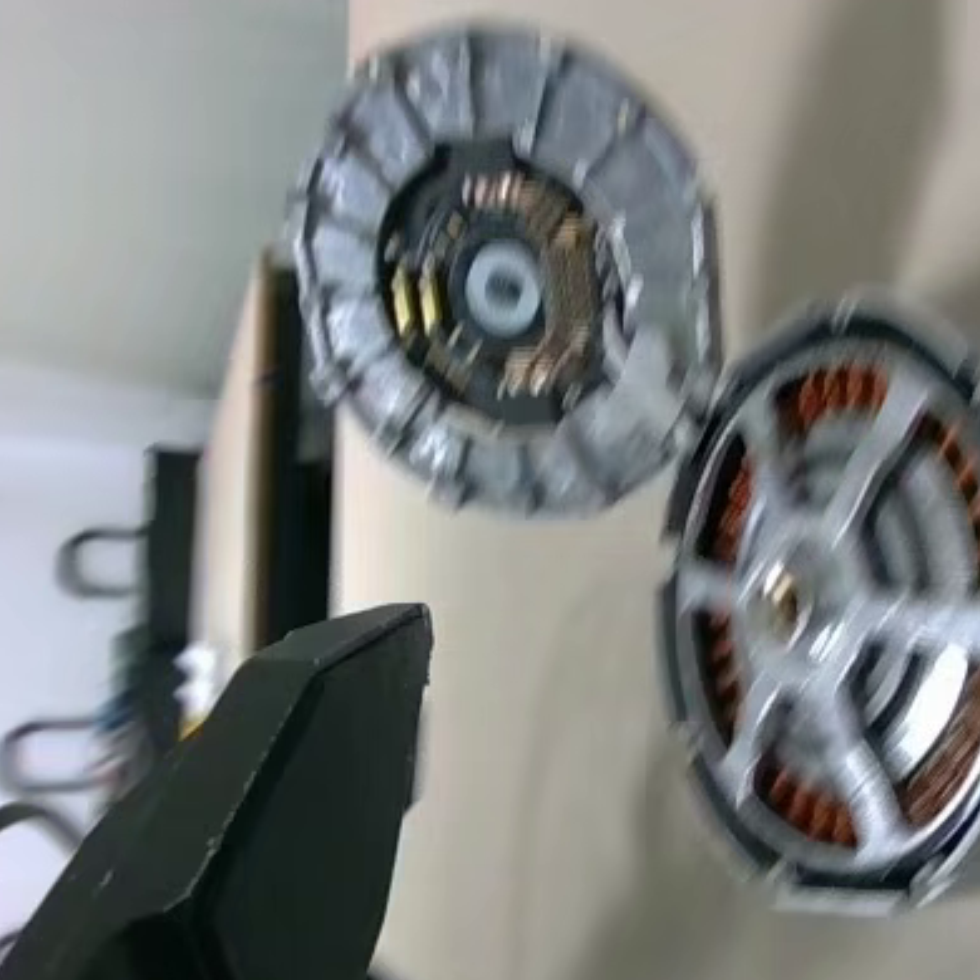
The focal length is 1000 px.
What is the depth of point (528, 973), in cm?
34.5
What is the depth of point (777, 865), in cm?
16.2
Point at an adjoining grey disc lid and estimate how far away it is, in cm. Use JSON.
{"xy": [491, 169], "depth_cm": 17.7}
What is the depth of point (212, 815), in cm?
6.3
